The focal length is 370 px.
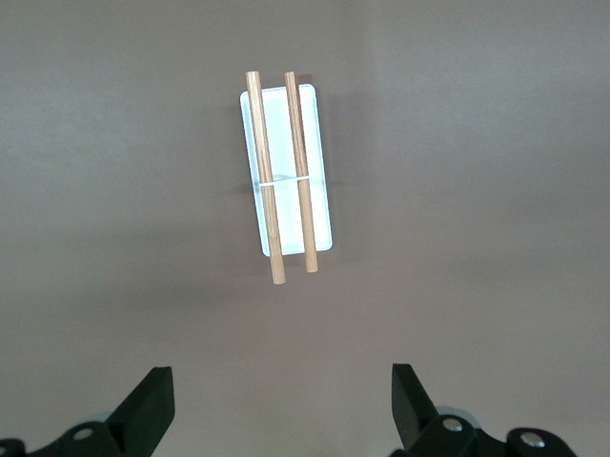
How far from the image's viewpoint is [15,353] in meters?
0.591

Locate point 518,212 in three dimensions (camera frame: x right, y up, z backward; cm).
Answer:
(31.8, 3.0, -55.6)

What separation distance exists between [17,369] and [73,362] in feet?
0.302

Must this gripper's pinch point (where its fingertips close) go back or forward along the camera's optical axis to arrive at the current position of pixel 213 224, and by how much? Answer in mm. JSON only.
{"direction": "forward", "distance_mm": 391}

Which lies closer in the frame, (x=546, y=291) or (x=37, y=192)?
(x=37, y=192)

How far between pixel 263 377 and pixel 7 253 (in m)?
0.441

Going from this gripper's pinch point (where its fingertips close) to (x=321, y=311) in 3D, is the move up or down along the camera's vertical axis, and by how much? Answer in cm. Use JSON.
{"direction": "down", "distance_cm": 6.3}

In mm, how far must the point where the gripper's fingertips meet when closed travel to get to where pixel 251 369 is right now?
475

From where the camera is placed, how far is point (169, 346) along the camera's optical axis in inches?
23.36

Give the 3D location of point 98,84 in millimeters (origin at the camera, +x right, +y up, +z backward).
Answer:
(-295, 209, -515)

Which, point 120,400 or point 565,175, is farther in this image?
point 120,400

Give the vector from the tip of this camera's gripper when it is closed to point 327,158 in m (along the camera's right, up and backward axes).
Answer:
(0.039, 0.170, -0.374)

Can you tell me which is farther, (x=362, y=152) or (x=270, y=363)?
(x=270, y=363)

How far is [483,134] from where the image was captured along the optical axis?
0.533 meters

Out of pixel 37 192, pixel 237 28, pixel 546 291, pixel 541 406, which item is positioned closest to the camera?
pixel 237 28

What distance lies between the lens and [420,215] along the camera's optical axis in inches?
21.89

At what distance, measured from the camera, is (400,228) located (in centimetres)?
55.9

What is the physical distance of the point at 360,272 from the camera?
573 mm

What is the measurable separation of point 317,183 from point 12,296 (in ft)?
1.665

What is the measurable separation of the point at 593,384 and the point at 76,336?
0.855m

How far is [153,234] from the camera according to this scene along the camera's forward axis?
55.8cm

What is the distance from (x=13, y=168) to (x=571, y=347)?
0.911 m

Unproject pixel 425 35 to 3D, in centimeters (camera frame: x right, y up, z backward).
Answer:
(16.3, 27.3, -50.7)

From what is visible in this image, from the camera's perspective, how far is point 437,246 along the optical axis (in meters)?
0.566

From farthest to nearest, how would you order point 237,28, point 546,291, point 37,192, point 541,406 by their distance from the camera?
point 541,406, point 546,291, point 37,192, point 237,28

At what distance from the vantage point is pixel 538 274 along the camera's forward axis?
576 millimetres

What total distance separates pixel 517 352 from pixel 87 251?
703mm
